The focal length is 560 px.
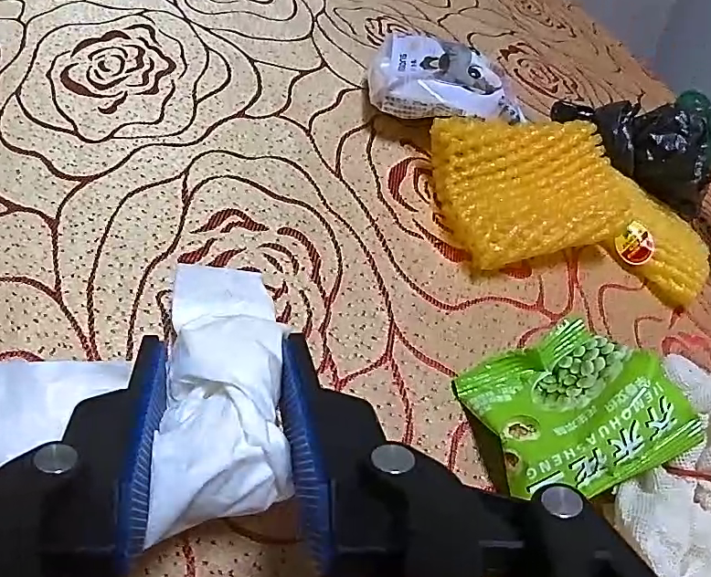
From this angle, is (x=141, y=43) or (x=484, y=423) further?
(x=141, y=43)

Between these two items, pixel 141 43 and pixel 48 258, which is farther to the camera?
pixel 141 43

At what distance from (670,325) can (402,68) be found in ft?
0.536

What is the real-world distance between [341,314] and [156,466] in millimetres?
90

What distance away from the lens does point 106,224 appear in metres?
0.174

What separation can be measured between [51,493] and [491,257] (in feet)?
0.529

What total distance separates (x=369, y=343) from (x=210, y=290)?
0.053 m

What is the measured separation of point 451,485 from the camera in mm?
78

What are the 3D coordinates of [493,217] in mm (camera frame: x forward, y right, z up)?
(198, 51, 24)

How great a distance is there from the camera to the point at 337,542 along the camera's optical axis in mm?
69

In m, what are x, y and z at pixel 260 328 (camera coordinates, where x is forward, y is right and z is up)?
(0.126, -0.021, -0.009)

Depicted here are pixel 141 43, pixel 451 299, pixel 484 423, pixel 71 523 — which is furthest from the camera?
pixel 141 43

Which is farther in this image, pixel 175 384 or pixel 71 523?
pixel 175 384

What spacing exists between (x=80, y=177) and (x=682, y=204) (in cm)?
27.3

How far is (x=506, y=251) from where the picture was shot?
0.643ft

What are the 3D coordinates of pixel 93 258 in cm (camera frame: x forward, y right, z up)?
(16.4, -8.2, 0.8)

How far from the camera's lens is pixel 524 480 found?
0.460 ft

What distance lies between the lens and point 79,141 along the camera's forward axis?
0.640 ft

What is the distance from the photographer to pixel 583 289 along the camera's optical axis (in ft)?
0.705

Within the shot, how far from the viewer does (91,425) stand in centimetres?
8.1

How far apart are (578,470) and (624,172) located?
0.172 m

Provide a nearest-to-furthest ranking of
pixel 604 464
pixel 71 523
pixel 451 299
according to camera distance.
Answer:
pixel 71 523
pixel 604 464
pixel 451 299

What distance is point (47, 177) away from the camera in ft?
0.587
